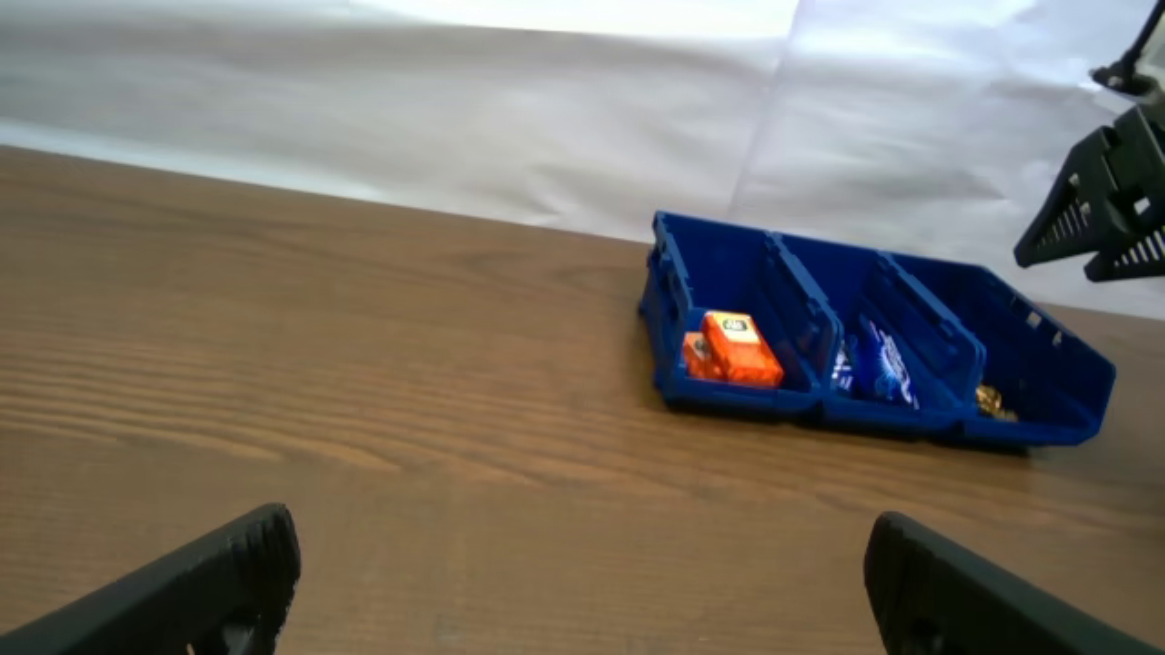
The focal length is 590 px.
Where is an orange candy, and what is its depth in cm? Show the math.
Pixel: (741, 355)
Opposite edges: (716, 311), (760, 385)
Size in the image = √((760 − 716)² + (385 − 311)²) = 86 px
Real size ≈ 6.1 cm
Distance from the camera = focal length × real size / size in the image = 590 × 6.1 / 86 = 41.8 cm
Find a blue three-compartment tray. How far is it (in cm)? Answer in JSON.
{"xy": [1016, 352], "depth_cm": 44.6}
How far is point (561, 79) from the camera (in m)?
0.526
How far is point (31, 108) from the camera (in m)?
0.538
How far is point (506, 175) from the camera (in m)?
0.577
